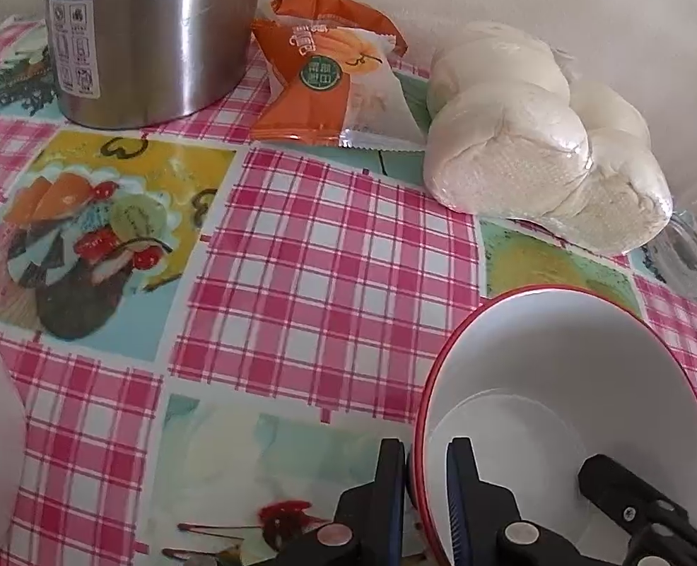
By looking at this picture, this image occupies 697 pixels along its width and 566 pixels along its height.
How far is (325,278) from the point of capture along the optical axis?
182 mm

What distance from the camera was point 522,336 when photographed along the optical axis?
141 millimetres

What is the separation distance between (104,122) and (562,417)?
26.9 centimetres

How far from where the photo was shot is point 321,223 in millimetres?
196

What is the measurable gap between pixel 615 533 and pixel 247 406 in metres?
0.149

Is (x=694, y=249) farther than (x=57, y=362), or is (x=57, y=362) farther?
(x=694, y=249)

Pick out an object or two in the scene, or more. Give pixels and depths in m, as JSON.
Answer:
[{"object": "checked tablecloth", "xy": [317, 278], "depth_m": 0.181}, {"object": "orange snack packet", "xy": [322, 73], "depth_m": 0.195}]

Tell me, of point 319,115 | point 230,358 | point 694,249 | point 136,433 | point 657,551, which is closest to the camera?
point 657,551

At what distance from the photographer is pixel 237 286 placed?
0.172m

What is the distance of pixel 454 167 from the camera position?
194 millimetres

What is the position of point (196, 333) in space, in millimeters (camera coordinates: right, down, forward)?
(-58, 18, 158)

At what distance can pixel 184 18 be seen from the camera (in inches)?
6.76

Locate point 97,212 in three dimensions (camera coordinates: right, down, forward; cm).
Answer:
(-11.7, -3.6, 17.5)

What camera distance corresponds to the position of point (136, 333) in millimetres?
153

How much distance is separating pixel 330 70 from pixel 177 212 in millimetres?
98

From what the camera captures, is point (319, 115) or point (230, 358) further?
point (319, 115)

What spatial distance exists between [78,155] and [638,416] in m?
0.286

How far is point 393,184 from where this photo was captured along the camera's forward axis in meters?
0.220
